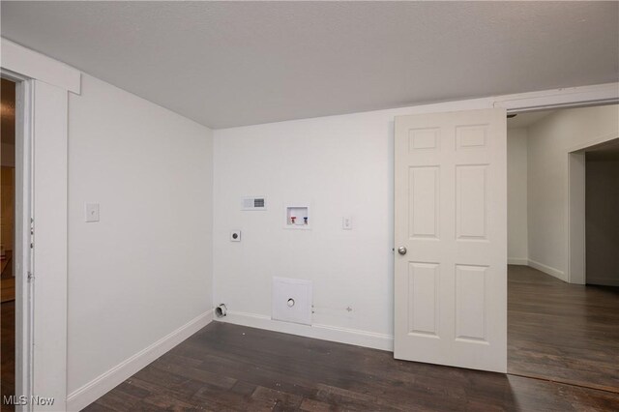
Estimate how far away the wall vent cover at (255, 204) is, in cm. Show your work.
Edges: (241, 203), (265, 203)
Actual span ≈ 25.9 cm
Span in the image = 265 − 241 = 24 px
Focal length ≈ 250 px
Distance = focal length × actual span / span in the image = 250 × 25.9 / 24 = 269.8 cm
